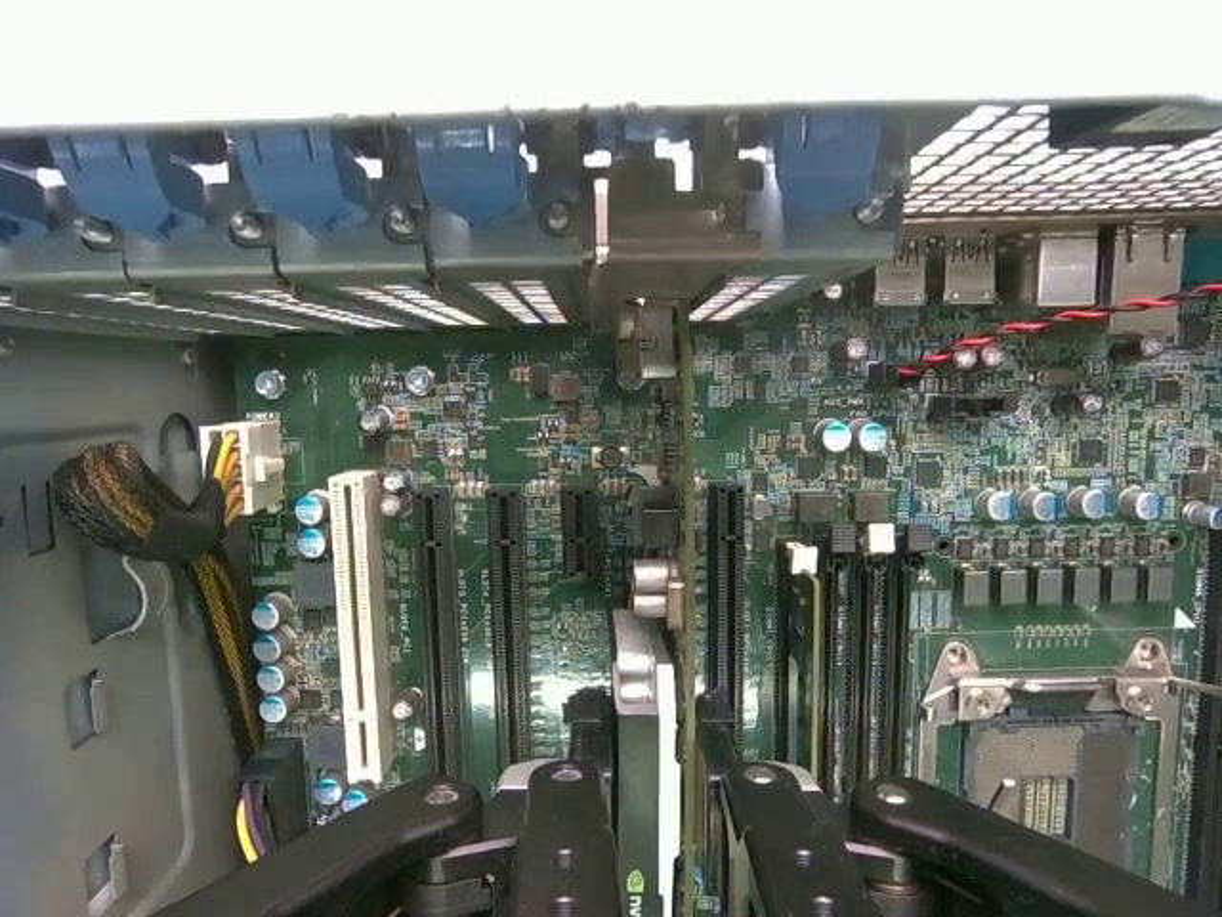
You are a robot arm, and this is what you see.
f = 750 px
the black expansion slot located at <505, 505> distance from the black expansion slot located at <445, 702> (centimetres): 6.1
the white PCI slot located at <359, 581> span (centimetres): 8.6
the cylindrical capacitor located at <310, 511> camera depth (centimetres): 20.4
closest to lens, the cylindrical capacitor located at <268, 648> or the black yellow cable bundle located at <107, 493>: black yellow cable bundle
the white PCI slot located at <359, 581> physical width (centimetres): 1.3
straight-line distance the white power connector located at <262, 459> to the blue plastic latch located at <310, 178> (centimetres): 12.4
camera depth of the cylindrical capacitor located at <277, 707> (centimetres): 21.0
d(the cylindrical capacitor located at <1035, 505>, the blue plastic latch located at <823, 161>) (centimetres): 15.6
